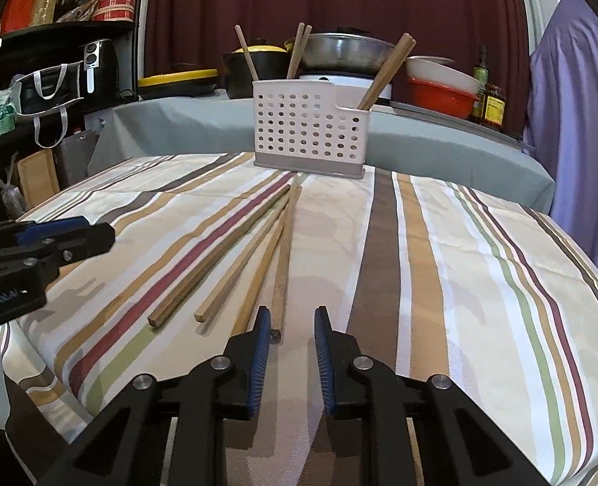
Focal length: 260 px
Input: How far is pixel (154, 322) from where the picture was taken?
Output: In camera coordinates, pixel (154, 322) has a depth of 12.3 cm.
Input: Camera-wise, pixel (156, 333) or pixel (333, 400), which is closer?
Output: Of pixel (156, 333) and pixel (333, 400), the one in front from the camera's view is pixel (333, 400).
Input: Which one is less deep in the scene, pixel (292, 453) or pixel (366, 344)?
Output: Weighing pixel (292, 453) against pixel (366, 344) for camera distance, the nearer is pixel (292, 453).
Input: Can you tell how far pixel (241, 208) is from the camera?
Output: In this image, the depth of pixel (241, 208) is roughly 26.5 cm.
